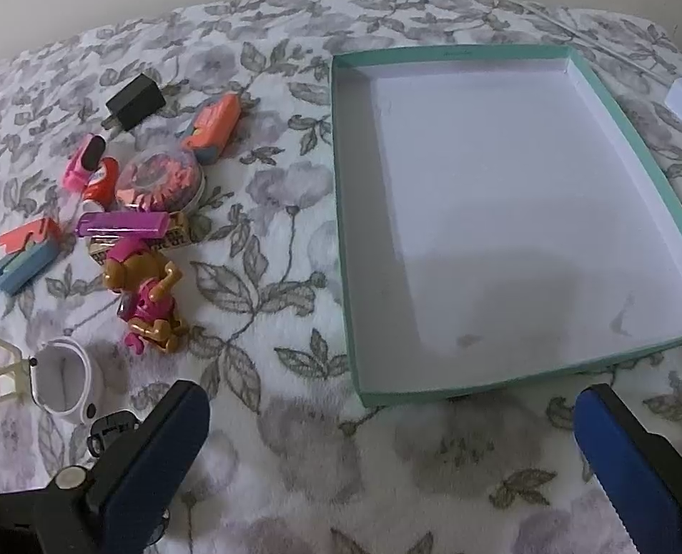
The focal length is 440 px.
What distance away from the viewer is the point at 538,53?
35.4cm

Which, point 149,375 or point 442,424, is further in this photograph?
point 149,375

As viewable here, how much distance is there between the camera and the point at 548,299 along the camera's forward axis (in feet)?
0.81

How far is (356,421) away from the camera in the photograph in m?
0.23

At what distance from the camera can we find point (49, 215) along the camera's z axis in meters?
0.35

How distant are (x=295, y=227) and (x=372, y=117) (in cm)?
12.3

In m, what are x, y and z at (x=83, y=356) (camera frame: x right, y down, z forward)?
(-0.169, 0.053, 0.249)

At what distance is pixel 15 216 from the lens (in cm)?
36.1

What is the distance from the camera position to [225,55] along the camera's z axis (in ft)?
1.41

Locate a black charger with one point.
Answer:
(136, 101)

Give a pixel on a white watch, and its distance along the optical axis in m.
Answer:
(64, 382), 0.259 m

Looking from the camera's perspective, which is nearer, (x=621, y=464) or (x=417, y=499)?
(x=621, y=464)

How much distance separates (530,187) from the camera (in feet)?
0.97

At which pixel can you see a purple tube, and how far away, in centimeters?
[124,222], 28.8 centimeters

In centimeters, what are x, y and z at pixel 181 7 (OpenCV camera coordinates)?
(-26.0, -41.1, 56.0)

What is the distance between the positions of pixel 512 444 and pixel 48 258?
1.209 ft

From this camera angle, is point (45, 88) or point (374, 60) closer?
point (374, 60)

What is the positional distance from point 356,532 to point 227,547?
71 millimetres

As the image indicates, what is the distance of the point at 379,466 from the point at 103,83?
53.7 centimetres

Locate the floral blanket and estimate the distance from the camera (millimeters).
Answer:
[381,525], 199 millimeters

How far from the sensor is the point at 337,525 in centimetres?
20.2
